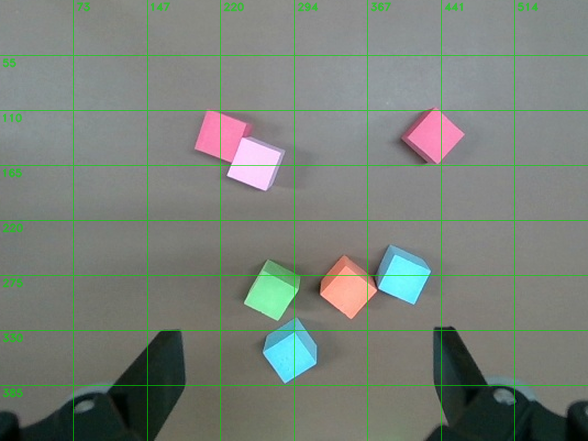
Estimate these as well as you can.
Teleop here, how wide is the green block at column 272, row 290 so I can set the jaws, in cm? 6.0
